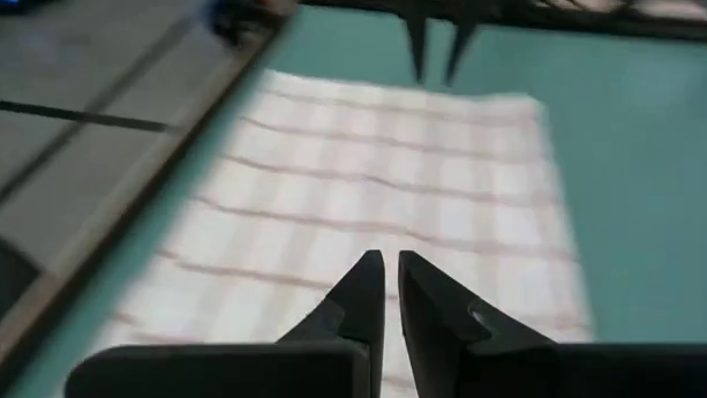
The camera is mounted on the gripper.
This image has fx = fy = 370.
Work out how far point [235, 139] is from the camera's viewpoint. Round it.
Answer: Looks like 44 centimetres.
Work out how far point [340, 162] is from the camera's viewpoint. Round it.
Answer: Looks like 42 centimetres.
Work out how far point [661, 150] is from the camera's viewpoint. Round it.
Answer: Looks like 46 centimetres.
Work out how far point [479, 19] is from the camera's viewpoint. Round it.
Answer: Looks like 32 centimetres.
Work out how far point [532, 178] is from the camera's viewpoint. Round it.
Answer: Looks like 42 centimetres.
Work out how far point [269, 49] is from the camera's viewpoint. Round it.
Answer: Looks like 58 centimetres.
